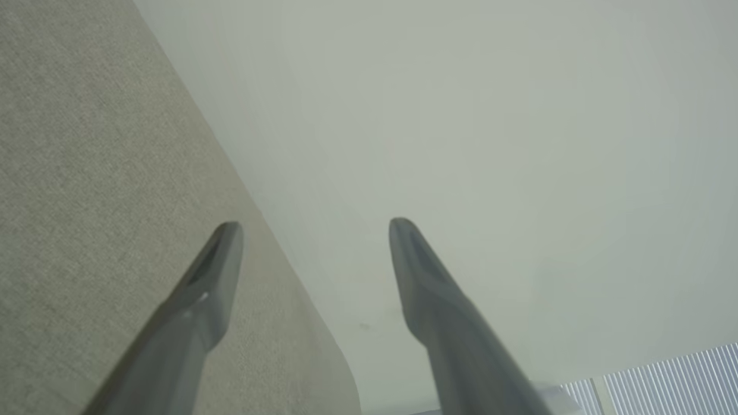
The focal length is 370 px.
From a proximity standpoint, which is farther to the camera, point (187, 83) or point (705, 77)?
point (705, 77)

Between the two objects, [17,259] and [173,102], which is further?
[173,102]

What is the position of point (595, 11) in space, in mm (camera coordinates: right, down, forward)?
(357, -310, 603)

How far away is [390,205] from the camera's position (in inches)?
29.63

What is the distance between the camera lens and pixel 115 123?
0.791ft

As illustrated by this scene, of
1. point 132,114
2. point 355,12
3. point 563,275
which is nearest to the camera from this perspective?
point 132,114

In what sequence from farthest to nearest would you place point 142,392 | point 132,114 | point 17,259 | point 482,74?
point 482,74 → point 132,114 → point 17,259 → point 142,392

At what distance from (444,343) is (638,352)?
4.639 ft

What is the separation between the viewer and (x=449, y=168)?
2.386 ft

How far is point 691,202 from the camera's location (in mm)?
883

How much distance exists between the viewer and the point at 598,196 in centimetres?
83.1

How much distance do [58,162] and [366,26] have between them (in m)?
0.476

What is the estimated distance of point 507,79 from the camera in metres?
0.645

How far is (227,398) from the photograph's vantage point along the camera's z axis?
274 mm

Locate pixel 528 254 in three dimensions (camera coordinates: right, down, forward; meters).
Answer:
(0.370, 0.110, 0.904)

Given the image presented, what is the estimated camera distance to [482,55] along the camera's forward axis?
0.614 meters

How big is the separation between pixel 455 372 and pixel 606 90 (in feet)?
2.553

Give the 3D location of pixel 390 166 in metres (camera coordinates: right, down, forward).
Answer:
(0.038, -0.077, 0.702)

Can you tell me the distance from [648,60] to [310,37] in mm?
582

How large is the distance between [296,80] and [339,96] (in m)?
0.074

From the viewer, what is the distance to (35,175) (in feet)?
0.554

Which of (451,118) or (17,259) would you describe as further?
(451,118)

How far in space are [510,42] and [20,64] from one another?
2.057 feet
